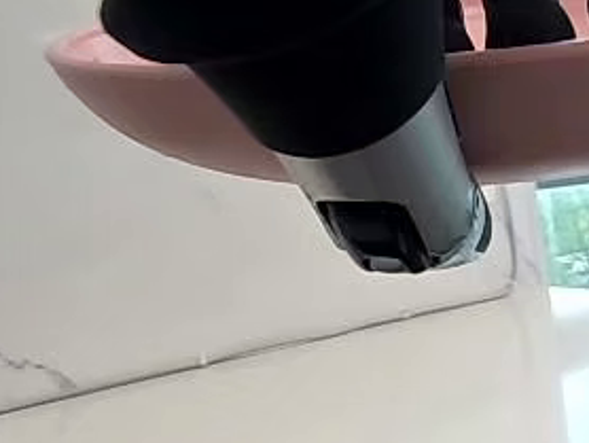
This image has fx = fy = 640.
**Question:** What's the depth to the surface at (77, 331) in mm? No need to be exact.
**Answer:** 600

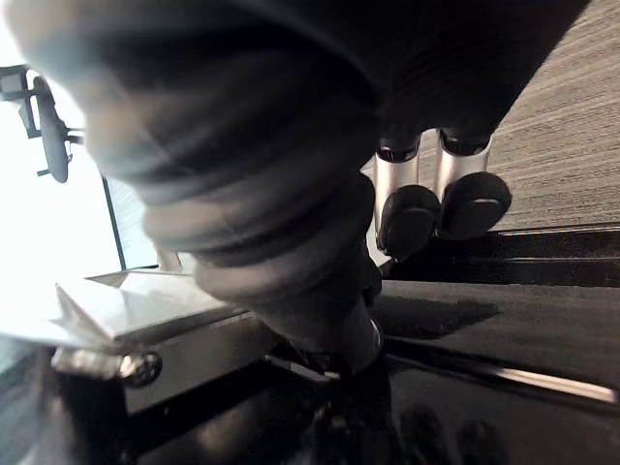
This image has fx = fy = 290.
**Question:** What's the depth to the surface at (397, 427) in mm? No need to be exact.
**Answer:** 77

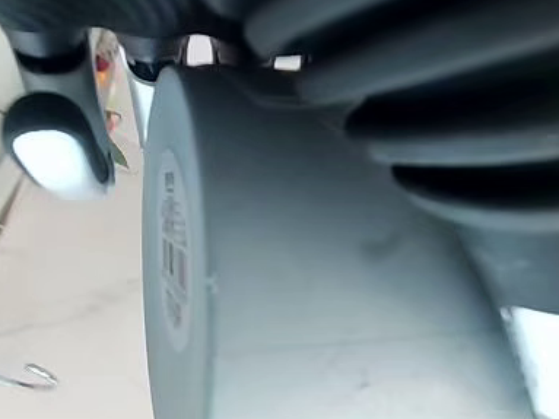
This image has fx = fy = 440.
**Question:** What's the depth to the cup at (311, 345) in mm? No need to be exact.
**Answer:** 71

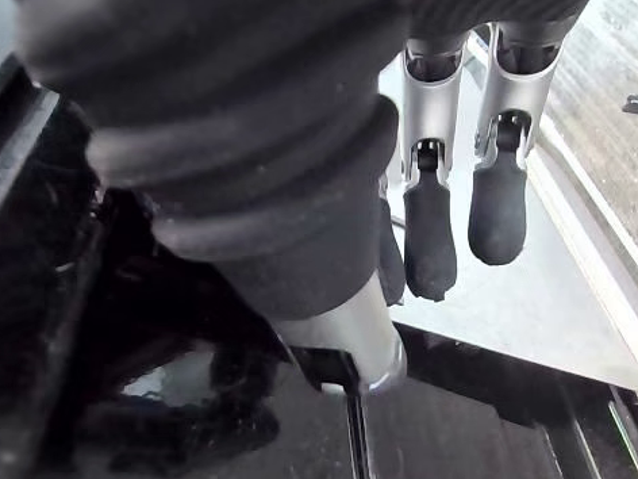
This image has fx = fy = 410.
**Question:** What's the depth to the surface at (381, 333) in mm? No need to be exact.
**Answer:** 83

